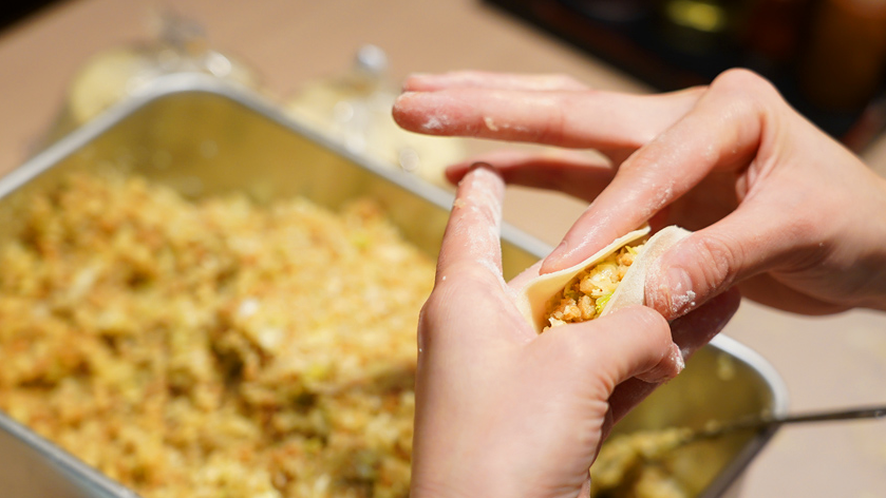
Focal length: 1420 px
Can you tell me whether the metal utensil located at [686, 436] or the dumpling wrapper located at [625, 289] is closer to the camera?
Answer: the dumpling wrapper
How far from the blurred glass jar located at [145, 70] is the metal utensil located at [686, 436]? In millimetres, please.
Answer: 252 mm
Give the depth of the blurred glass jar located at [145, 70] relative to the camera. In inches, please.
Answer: 21.5 in
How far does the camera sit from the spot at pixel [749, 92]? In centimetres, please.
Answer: 37.6 cm
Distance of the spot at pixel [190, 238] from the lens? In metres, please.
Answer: 0.477 m
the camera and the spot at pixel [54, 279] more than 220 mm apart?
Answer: yes
